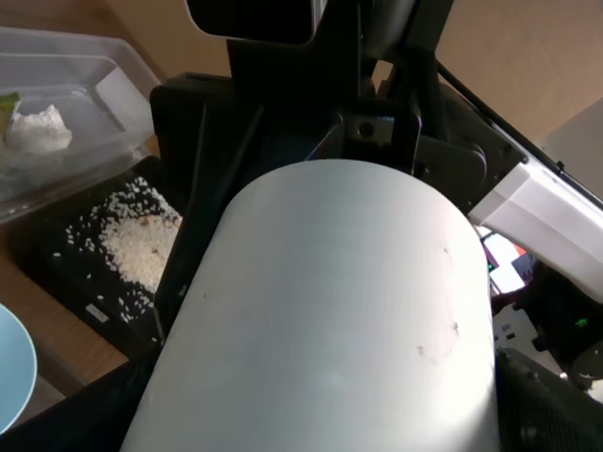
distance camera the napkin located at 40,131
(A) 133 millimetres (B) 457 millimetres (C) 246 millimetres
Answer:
(B) 457 millimetres
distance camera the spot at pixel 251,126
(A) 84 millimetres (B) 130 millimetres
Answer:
(B) 130 millimetres
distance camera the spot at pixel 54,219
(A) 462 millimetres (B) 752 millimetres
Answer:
(A) 462 millimetres
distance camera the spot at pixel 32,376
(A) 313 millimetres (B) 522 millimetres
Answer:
(A) 313 millimetres
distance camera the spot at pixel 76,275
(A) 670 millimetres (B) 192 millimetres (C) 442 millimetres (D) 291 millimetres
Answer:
(C) 442 millimetres
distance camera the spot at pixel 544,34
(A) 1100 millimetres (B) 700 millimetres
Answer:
(B) 700 millimetres
